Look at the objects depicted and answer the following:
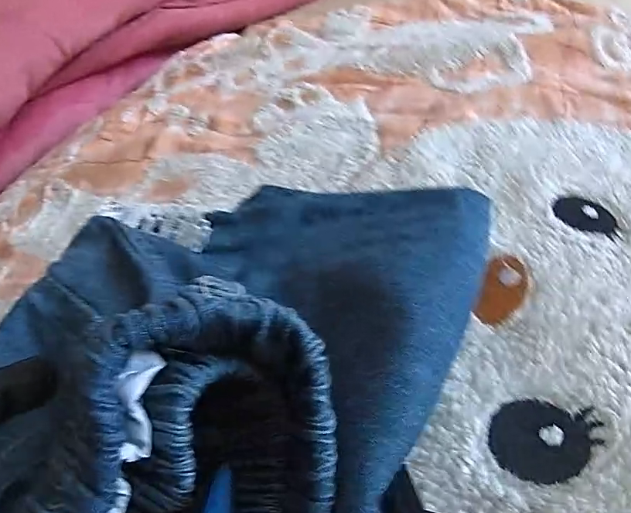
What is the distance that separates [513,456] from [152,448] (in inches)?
3.73

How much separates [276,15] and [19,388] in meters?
0.756

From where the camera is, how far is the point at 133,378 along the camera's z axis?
9.6 cm

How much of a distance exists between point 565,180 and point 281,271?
0.477 ft

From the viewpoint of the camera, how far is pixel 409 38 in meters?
0.409

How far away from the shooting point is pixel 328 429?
9.9cm

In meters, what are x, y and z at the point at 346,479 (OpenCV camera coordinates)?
(0.007, 0.050, 0.098)

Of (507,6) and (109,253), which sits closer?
(109,253)

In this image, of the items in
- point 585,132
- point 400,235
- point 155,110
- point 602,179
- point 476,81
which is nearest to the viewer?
point 400,235

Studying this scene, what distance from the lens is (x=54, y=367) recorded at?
0.473ft

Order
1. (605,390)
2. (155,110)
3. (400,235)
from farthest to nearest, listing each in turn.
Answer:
(155,110) → (400,235) → (605,390)

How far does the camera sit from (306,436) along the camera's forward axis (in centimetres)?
9.9

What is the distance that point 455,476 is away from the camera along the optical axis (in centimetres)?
11.5

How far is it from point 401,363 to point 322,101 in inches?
9.76

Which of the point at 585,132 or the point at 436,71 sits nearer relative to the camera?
the point at 585,132

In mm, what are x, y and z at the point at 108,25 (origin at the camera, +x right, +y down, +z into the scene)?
(-258, -314, 523)

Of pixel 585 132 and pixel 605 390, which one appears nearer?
pixel 605 390

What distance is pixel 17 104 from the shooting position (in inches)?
18.37

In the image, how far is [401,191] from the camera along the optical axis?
180mm

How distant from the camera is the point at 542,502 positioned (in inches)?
4.02

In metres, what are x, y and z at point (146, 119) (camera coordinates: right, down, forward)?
(-0.156, -0.135, 0.417)

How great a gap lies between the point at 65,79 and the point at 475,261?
60.8 centimetres
